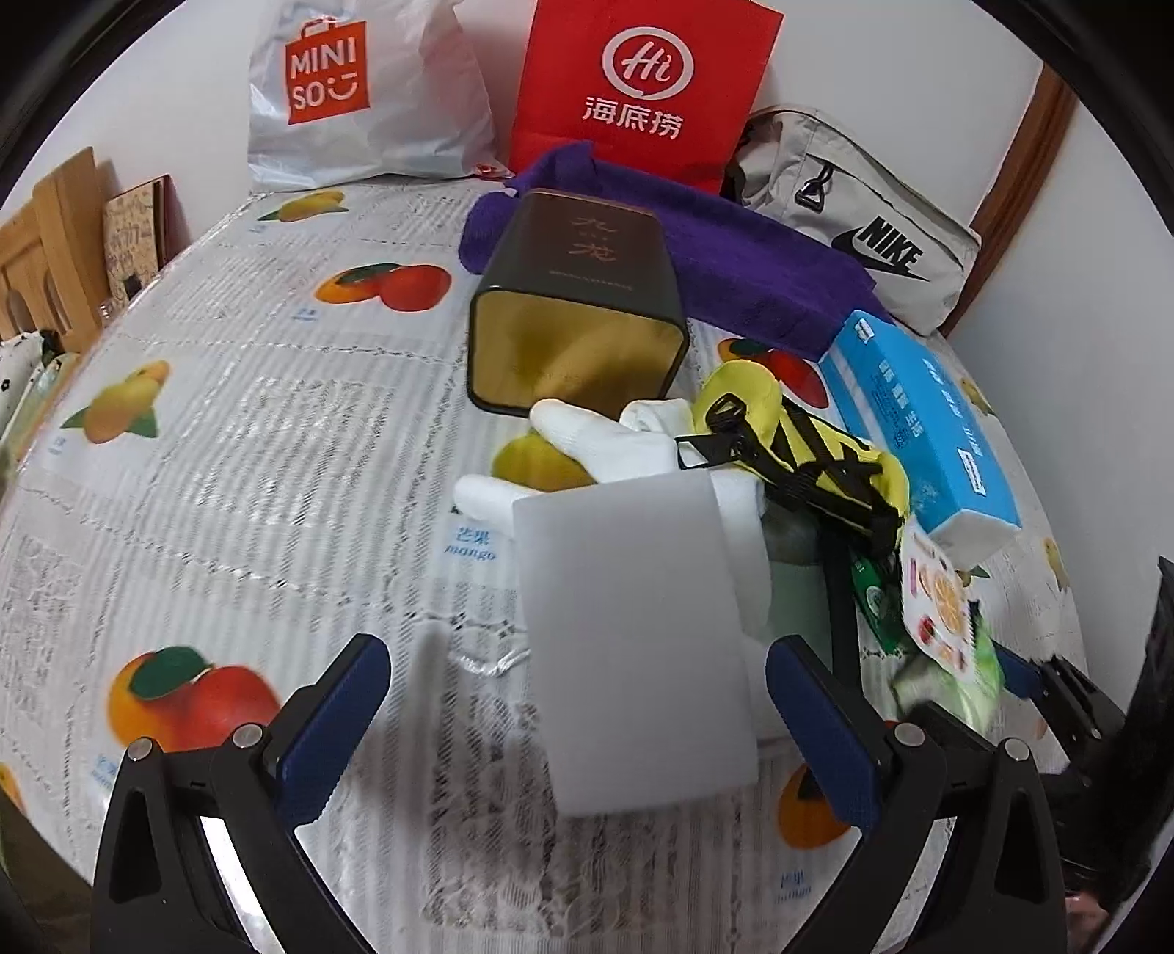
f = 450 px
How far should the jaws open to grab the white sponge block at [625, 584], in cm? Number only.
5
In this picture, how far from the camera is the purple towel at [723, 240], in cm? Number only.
36
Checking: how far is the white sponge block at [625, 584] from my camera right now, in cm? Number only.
10
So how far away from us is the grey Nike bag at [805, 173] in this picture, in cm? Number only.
33
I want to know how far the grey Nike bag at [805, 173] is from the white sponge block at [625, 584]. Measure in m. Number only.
0.50
